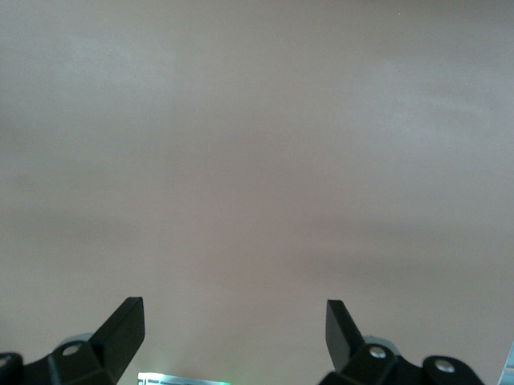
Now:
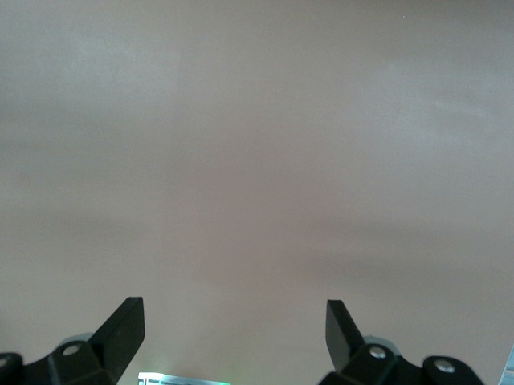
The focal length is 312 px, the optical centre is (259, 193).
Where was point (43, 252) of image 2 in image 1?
[41, 253]
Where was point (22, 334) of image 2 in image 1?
[22, 336]
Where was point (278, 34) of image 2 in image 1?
[273, 33]
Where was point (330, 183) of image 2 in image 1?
[327, 181]
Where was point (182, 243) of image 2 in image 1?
[180, 243]
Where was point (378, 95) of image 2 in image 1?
[375, 93]
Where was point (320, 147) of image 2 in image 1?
[317, 146]
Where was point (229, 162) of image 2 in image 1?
[226, 161]
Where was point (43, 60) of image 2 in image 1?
[39, 61]
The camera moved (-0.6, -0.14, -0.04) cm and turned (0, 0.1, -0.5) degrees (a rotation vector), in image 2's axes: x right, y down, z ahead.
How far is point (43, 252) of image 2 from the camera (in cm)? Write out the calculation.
In image 1: (41, 253)
Lens distortion: small
Corrected for the turn = (41, 253) rotated by (0, -0.1, 0.5) degrees = (40, 251)
Disparity in x = 40 - 43 = -3 px, too small to triangulate
Depth by eye ≈ 59.8 cm
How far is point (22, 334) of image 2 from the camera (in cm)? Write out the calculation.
In image 1: (22, 336)
Lens distortion: small
Corrected for the turn = (22, 336) rotated by (0, -0.1, 0.5) degrees = (20, 334)
Disparity in x = 20 - 22 = -2 px, too small to triangulate
Depth by eye ≈ 63.4 cm
